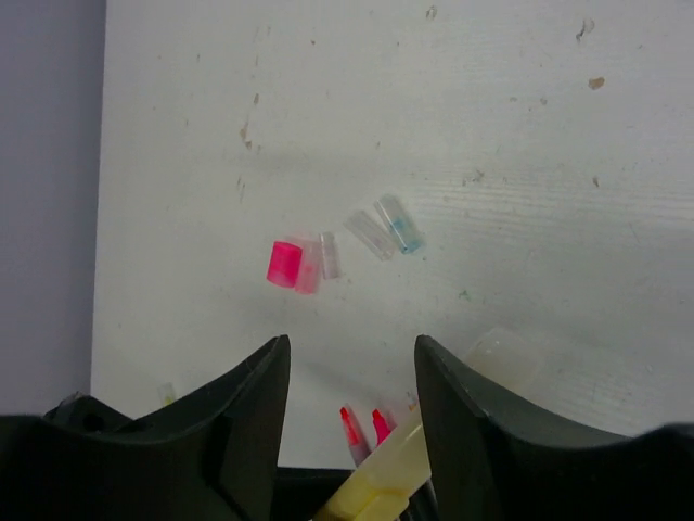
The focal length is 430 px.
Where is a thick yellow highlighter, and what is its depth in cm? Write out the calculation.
Location: (374, 494)
Endpoints: (363, 461), (408, 502)
Size in pixels = sqrt((408 - 363)**2 + (502 - 461)**2) = 61 px
Actual size ~ 2.2 cm
Depth = focal length * actual size / size in pixels = 430 * 2.2 / 61 = 15.5 cm
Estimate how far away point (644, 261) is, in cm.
19.3
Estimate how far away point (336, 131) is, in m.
0.301
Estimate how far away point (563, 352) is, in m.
0.215
